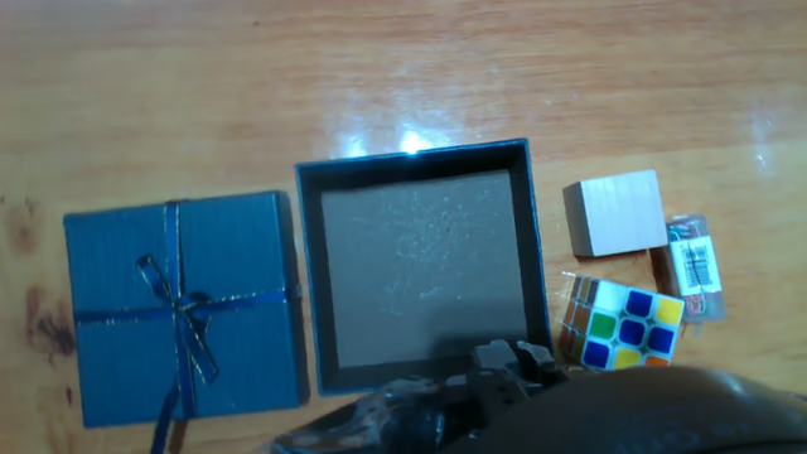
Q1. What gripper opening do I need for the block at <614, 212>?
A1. 6.4 cm

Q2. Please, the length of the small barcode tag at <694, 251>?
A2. 3.4 cm

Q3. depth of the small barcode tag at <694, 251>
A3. 36.7 cm

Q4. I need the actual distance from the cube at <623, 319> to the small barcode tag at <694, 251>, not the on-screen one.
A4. 6.4 cm

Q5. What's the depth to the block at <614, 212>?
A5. 37.0 cm

